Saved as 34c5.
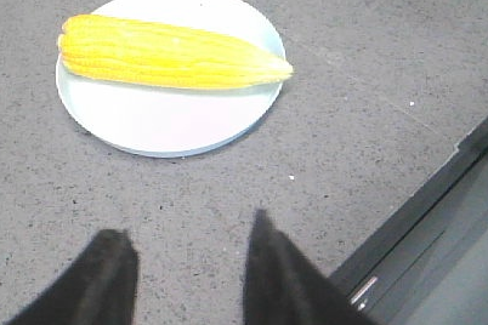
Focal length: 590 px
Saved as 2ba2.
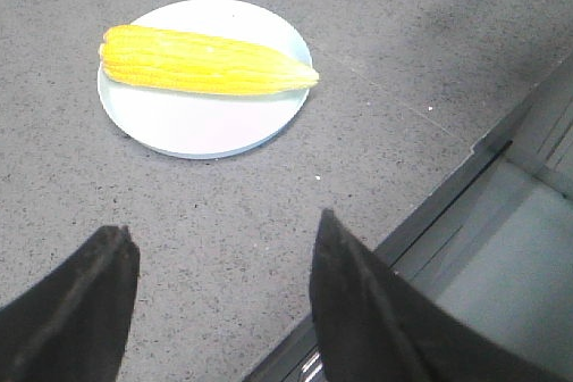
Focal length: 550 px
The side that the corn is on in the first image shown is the left.
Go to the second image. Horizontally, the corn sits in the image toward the left.
